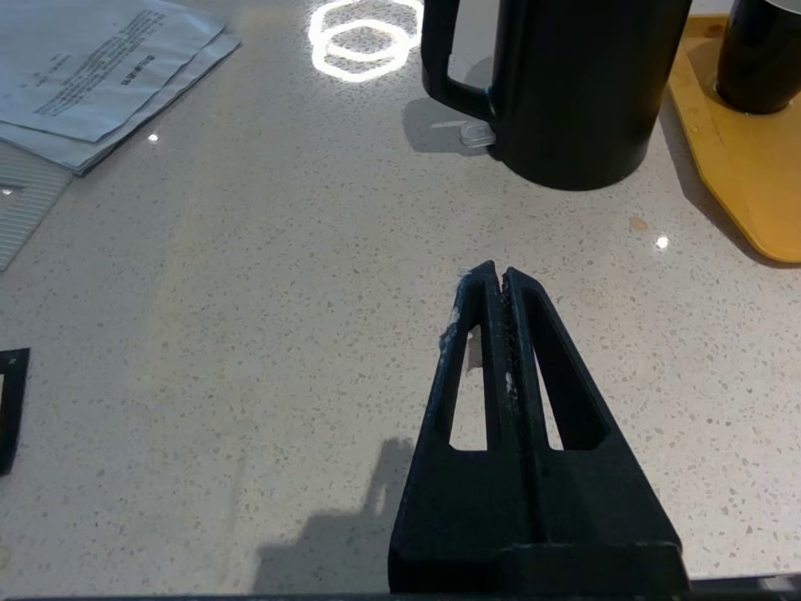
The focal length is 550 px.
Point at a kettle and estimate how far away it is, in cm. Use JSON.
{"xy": [584, 51], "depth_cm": 33.9}
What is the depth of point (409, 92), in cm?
49.2
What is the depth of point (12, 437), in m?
0.323
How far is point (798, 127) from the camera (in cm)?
45.9
